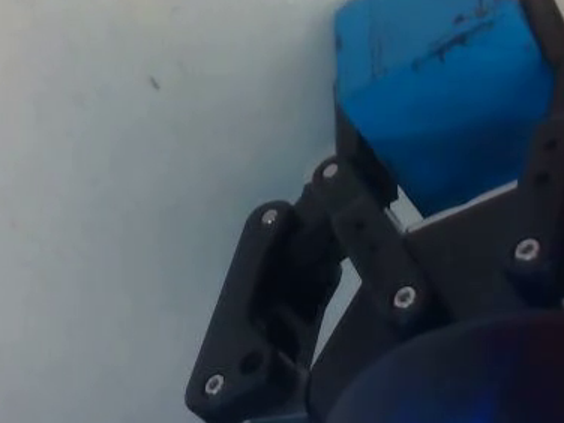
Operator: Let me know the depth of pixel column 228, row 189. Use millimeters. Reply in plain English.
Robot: The distance from the camera to pixel column 228, row 189 is 314 millimeters.
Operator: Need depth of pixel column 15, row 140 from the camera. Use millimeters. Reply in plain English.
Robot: The distance from the camera to pixel column 15, row 140 is 302 millimeters.
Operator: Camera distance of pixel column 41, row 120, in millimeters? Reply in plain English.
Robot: The range from the camera to pixel column 41, row 120 is 298 millimeters.
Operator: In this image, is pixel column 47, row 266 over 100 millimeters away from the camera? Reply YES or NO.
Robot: YES.
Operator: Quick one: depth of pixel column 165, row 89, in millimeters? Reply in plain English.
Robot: The distance between the lens and pixel column 165, row 89 is 290 millimeters.
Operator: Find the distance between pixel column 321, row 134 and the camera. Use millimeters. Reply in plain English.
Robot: As far as I can tell, pixel column 321, row 134 is 300 millimeters from the camera.
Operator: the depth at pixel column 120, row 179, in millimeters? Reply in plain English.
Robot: As far as I can tell, pixel column 120, row 179 is 312 millimeters from the camera.
